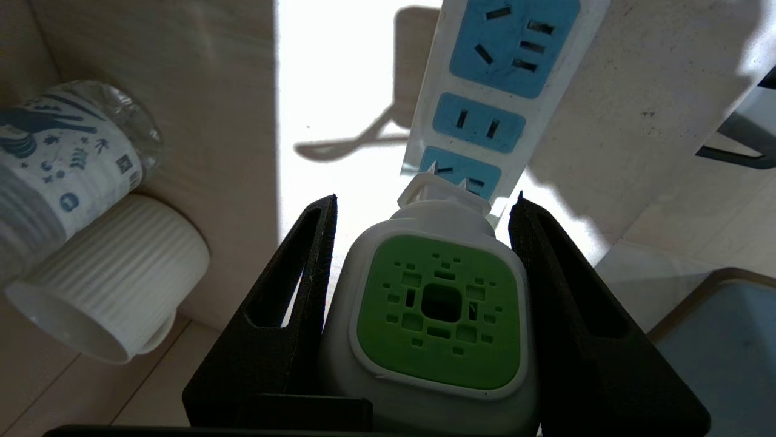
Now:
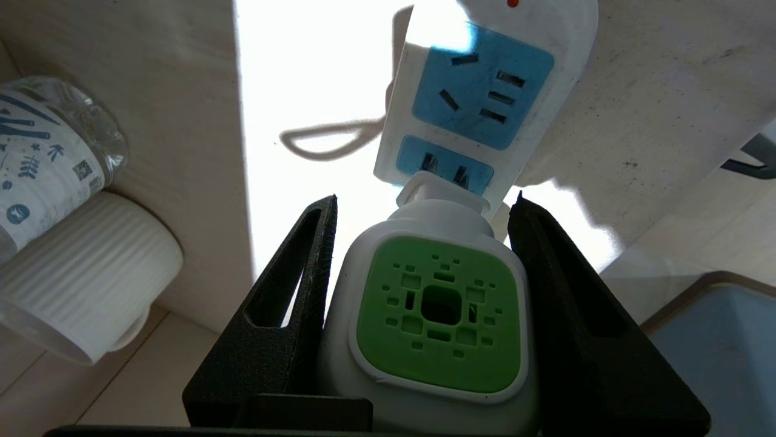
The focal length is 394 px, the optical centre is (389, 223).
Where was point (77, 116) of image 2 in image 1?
[119, 113]
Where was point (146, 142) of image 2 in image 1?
[180, 139]
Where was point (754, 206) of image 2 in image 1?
[755, 200]
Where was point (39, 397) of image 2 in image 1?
[68, 405]
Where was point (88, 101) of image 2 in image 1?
[128, 100]
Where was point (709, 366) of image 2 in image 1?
[727, 364]
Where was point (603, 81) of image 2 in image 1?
[619, 34]
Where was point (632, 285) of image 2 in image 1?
[641, 286]
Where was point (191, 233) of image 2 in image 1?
[219, 231]
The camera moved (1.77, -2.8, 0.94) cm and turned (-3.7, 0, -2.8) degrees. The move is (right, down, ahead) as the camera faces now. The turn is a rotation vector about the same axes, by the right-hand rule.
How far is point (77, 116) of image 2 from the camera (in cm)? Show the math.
Match in image 1: (119, 113)
Lens distortion: small
With the camera's turn undone = (119, 113) rotated by (3.7, 0, 2.8) degrees = (120, 72)
Parallax in y = 72 - 116 = -44 px
Pixels from centre = 72 - 223 = -151 px
Depth = (focal length * move down - pixels from centre * move ahead) / parallax = (394 * (-2.8) - (-151) * 0.94) / (-44) = (-1103.2 - (-141.94)) / (-44) = -961.26 / (-44) = 21.8 cm
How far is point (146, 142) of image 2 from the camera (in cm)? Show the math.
Match in image 1: (180, 139)
Lens distortion: small
With the camera's turn undone = (180, 139) rotated by (3.7, 0, 2.8) degrees = (182, 102)
Parallax in y = 102 - 142 = -40 px
Pixels from centre = 102 - 223 = -121 px
Depth = (focal length * move down - pixels from centre * move ahead) / parallax = (394 * (-2.8) - (-121) * 0.94) / (-40) = (-1103.2 - (-113.74)) / (-40) = -989.46 / (-40) = 24.7 cm
